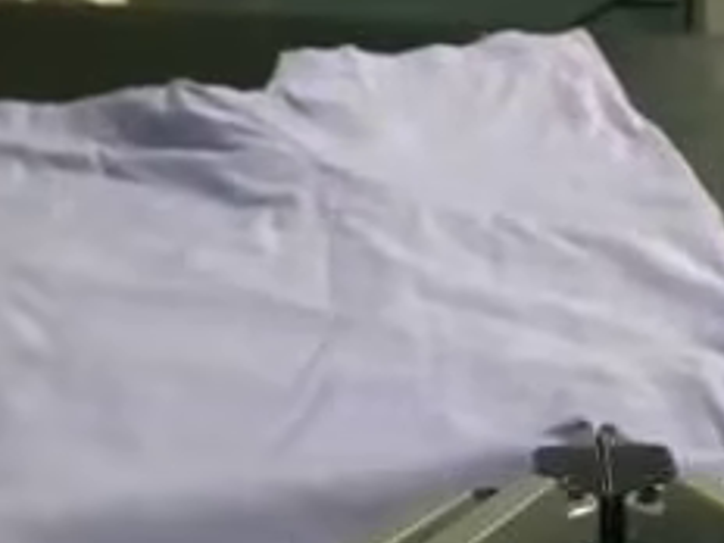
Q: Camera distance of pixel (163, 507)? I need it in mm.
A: 286 millimeters.
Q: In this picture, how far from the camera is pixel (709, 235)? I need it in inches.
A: 13.6 inches.
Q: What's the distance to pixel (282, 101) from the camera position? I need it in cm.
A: 45.2 centimeters.
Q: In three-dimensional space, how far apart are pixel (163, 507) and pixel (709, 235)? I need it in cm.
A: 19.6 centimeters.
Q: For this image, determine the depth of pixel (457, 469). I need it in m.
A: 0.286 meters.
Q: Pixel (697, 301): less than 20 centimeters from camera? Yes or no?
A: No.
